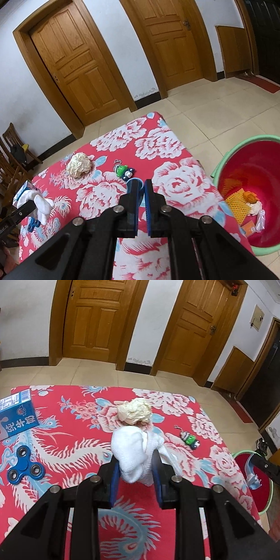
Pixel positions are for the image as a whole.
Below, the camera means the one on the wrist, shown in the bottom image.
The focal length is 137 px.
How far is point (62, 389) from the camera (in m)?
0.307
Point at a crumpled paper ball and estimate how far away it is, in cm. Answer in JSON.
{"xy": [134, 411], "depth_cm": 25.7}
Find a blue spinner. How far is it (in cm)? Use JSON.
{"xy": [25, 467], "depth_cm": 14.6}
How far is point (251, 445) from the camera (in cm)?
130.3
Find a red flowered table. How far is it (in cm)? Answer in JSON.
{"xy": [68, 449], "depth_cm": 20.6}
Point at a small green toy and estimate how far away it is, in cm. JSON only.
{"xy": [190, 439], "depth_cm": 27.4}
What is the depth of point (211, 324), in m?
1.489
